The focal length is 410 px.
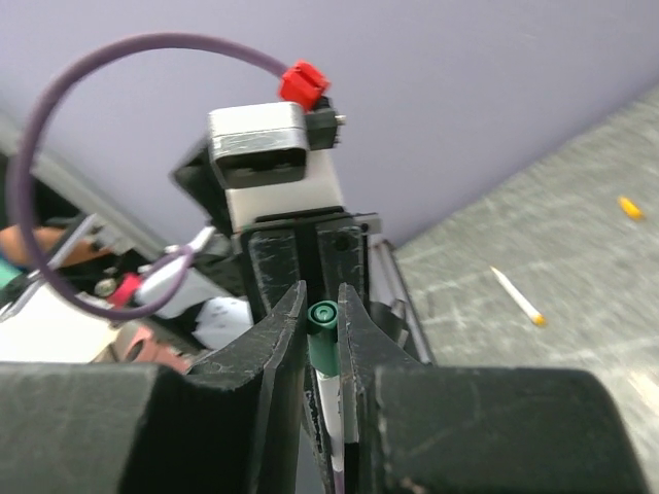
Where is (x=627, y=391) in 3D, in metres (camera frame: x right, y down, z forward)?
(0.272, 0.137, 0.375)

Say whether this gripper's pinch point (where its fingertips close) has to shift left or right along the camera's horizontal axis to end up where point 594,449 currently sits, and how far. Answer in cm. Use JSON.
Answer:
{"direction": "right", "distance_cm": 2.4}

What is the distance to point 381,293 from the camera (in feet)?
2.175

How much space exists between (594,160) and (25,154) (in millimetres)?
658

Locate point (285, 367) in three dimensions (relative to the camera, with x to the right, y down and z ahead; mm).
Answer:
(-11, 26, 87)

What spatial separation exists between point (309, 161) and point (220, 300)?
0.361 m

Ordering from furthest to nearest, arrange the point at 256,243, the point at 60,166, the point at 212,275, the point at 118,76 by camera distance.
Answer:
1. the point at 60,166
2. the point at 118,76
3. the point at 212,275
4. the point at 256,243

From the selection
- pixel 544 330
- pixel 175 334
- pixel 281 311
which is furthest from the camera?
pixel 175 334

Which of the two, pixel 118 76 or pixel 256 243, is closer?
pixel 256 243

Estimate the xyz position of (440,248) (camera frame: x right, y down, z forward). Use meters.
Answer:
(0.166, 0.006, 0.654)

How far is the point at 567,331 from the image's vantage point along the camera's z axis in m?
0.444

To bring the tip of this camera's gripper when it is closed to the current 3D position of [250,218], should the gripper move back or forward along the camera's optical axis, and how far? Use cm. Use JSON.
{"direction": "forward", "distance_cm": 6.4}

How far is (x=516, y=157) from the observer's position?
674mm

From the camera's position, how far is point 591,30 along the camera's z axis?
1.899ft

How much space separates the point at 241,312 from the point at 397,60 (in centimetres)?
41.0

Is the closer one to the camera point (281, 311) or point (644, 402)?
point (281, 311)

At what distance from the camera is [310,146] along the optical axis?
0.193 m

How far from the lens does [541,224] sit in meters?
0.562

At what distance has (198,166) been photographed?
0.257 m

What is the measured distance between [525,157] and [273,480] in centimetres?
70.7

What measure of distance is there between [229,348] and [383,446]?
0.207 feet

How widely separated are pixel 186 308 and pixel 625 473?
53.7 cm

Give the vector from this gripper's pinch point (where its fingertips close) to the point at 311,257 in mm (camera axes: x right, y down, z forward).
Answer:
(-8, -12, 53)

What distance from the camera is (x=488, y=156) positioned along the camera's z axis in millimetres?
668

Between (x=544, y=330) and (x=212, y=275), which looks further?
(x=544, y=330)

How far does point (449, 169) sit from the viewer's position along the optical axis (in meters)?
0.673

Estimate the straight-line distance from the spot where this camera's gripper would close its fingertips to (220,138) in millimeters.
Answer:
80
